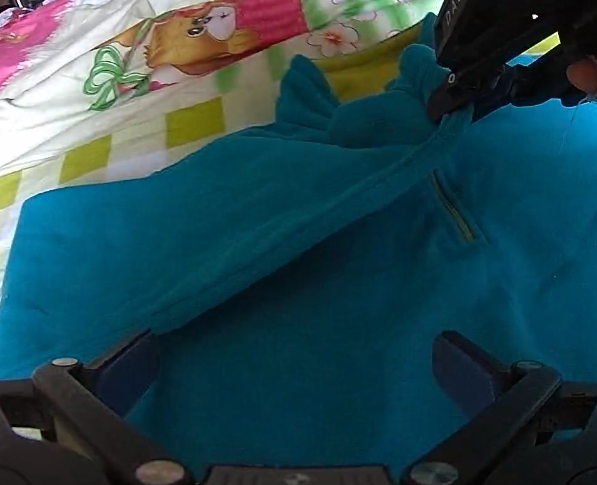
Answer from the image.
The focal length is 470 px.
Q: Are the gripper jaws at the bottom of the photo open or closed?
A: Open
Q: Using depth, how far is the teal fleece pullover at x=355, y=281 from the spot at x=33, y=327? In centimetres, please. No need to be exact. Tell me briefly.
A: Roughly 18 centimeters in a straight line.
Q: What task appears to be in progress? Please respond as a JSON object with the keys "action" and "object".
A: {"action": "folding", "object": "teal garment"}
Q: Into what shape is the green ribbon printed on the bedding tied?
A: A bow
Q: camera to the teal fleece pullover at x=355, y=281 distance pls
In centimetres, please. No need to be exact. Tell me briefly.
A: Depth: 23 centimeters.
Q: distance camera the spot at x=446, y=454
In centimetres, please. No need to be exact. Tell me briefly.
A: Estimated at 7 centimeters.
